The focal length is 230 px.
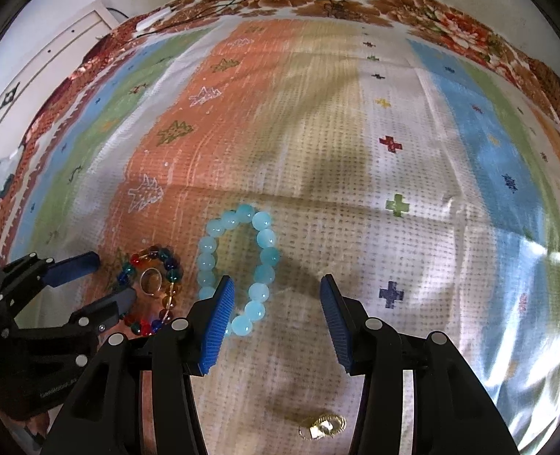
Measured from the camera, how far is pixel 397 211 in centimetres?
13.2

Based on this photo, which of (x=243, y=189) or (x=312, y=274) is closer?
(x=312, y=274)

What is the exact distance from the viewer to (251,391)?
0.103 metres

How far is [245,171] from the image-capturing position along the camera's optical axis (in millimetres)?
157

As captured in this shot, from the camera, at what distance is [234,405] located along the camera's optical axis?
0.325ft

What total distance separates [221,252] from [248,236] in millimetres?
19

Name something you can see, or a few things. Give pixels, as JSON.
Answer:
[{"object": "aqua bracelet", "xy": [237, 266]}, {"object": "ring", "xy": [150, 280]}]

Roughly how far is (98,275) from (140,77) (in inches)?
12.99

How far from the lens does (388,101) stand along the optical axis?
0.177m

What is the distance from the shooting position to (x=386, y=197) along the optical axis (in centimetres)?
13.6

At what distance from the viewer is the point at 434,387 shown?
1.68 inches

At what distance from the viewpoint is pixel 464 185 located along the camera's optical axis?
0.133m

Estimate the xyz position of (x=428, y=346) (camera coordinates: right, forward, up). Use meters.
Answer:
(0.054, 0.060, -0.043)

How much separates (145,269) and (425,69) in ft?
1.304

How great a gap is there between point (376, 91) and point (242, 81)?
0.474 ft

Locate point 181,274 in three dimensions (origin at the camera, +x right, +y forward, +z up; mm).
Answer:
(-64, 135, -30)

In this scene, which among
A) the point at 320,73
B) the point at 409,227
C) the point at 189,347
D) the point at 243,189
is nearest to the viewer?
the point at 189,347

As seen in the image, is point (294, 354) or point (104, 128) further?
point (104, 128)
